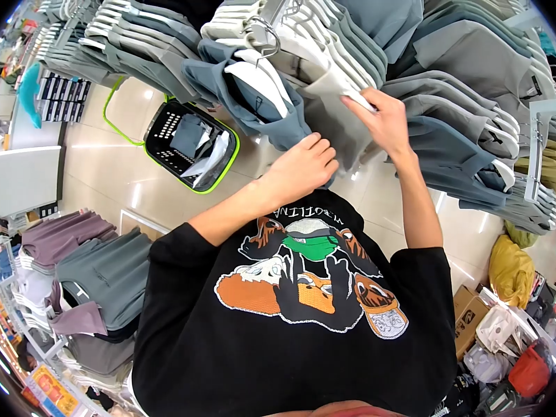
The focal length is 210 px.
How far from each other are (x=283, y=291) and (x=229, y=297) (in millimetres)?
64

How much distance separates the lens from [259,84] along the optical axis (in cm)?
27.9

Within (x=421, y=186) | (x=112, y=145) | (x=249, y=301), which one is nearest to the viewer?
(x=249, y=301)

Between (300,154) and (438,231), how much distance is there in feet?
0.985

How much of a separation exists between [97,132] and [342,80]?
6.769 ft

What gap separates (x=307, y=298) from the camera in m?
0.217

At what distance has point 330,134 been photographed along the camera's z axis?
0.500 m

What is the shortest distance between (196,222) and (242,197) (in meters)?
0.090

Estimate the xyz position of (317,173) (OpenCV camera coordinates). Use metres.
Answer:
(0.062, -0.055, 0.332)

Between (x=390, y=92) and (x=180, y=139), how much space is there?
1.099 m

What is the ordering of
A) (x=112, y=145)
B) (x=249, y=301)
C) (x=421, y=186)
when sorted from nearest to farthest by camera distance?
1. (x=249, y=301)
2. (x=421, y=186)
3. (x=112, y=145)

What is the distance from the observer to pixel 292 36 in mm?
215

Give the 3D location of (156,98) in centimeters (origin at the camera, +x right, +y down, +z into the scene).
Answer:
(-101.9, -92.5, 140.7)

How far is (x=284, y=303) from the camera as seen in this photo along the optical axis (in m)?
0.219

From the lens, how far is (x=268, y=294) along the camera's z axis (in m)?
0.238

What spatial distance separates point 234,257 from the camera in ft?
1.045

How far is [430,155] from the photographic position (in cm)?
49.7

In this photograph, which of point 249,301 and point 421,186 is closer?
point 249,301

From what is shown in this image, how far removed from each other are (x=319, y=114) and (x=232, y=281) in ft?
1.233

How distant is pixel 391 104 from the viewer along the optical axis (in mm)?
264

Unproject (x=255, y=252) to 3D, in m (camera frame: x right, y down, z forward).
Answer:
(-0.037, 0.072, 0.344)
